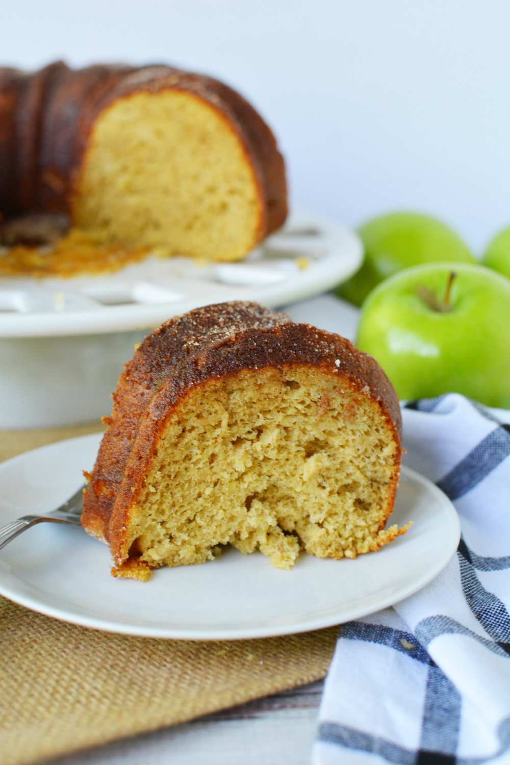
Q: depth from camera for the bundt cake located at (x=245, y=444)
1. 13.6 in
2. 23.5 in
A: 1. 13.6 in
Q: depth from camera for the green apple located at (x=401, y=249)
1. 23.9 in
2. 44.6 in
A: 1. 23.9 in
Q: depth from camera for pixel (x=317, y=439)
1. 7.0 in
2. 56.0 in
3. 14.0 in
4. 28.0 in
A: 3. 14.0 in
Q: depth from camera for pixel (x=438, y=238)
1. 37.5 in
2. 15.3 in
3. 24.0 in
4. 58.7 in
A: 3. 24.0 in
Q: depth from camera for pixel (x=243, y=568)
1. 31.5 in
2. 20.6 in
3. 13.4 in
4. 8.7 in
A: 3. 13.4 in
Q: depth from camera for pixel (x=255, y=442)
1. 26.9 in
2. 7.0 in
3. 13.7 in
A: 3. 13.7 in
